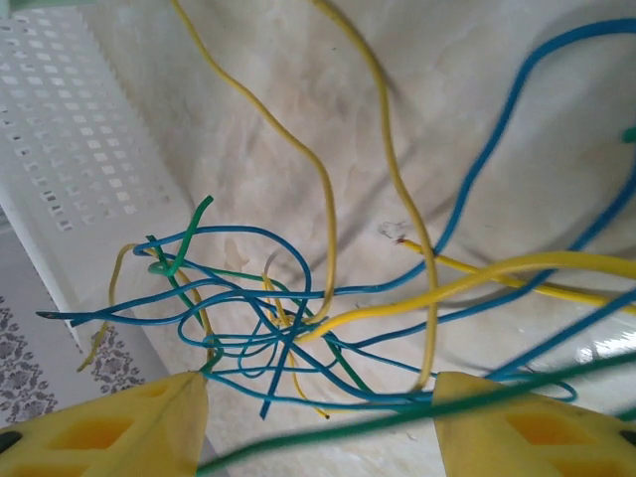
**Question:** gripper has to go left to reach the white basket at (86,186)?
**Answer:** yes

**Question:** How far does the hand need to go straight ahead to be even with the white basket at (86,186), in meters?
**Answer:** 0.172 m

